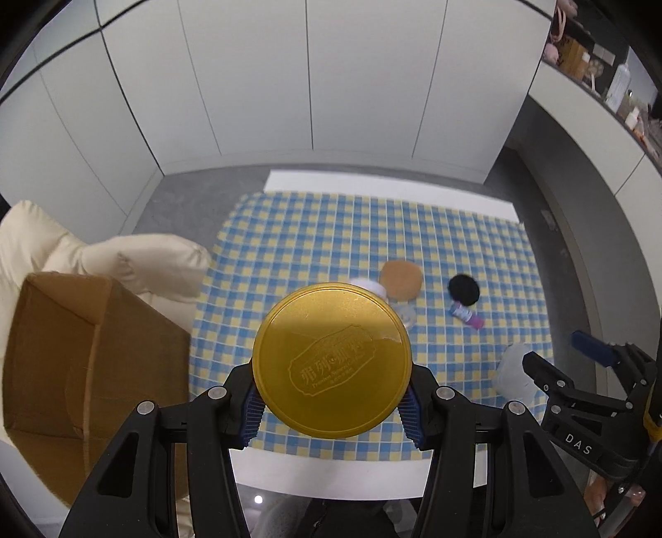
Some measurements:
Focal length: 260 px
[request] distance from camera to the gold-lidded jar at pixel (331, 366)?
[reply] 8.1 centimeters.
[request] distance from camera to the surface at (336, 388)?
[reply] 7.9 centimeters.
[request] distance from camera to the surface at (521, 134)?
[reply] 123.4 centimeters.
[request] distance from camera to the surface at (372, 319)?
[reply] 8.7 centimeters.
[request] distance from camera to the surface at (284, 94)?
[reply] 81.1 centimeters.
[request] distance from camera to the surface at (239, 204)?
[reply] 43.6 centimeters.
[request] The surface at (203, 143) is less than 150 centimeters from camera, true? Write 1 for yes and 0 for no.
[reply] 1
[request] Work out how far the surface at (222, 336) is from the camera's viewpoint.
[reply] 33.0 centimeters.
